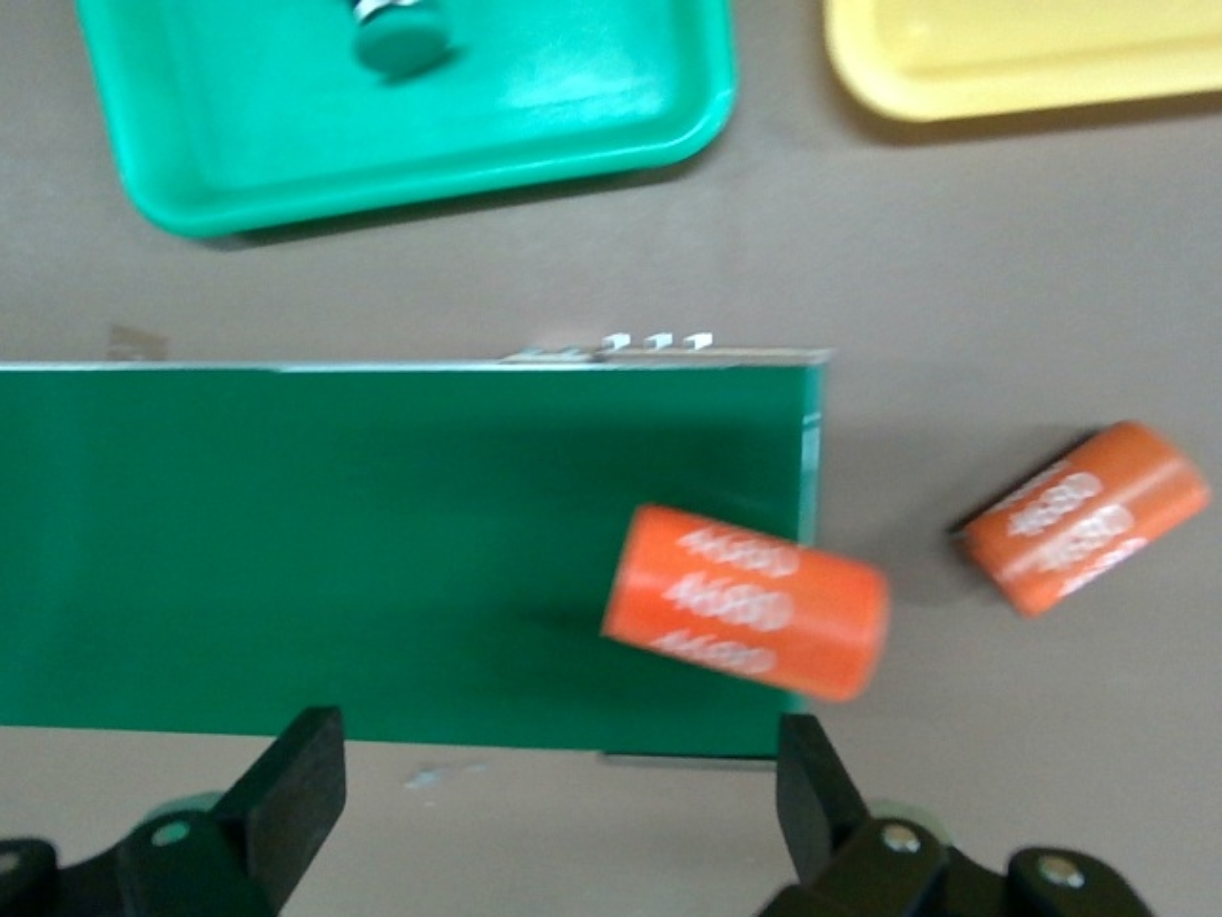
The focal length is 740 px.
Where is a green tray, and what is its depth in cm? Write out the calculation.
Position in the image: (249, 119)
Endpoints: (107, 118), (726, 118)
Size in pixels = 726 - 107 = 619 px
Real size ≈ 25.0 cm
Distance = focal length * real size / size in pixels = 740 * 25.0 / 619 = 29.9 cm
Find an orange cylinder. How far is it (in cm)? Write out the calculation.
Position in the image: (711, 593)
Endpoints: (620, 568), (883, 642)
Size in pixels = sqrt((883 - 620)^2 + (642 - 568)^2) = 273 px
Real size ≈ 7.6 cm
Distance = focal length * real size / size in pixels = 740 * 7.6 / 273 = 20.6 cm
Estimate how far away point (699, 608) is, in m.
0.205
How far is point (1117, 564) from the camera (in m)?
0.325
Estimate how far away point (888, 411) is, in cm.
31.9
